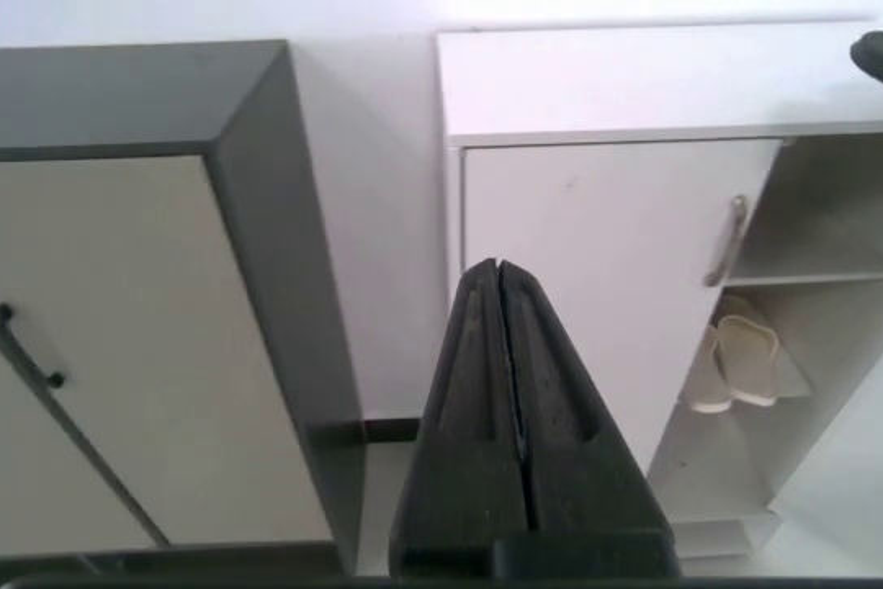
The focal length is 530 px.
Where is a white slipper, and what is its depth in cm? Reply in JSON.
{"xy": [748, 341], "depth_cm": 75.2}
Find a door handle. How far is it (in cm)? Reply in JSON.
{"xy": [720, 272], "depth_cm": 49.5}
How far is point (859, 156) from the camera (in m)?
0.629
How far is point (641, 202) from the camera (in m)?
0.447
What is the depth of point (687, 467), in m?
0.855
